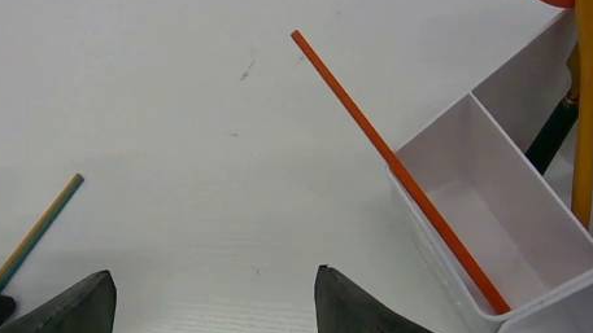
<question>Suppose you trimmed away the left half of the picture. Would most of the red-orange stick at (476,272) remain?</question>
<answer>yes</answer>
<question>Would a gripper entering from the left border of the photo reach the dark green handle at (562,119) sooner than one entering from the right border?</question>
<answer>no</answer>
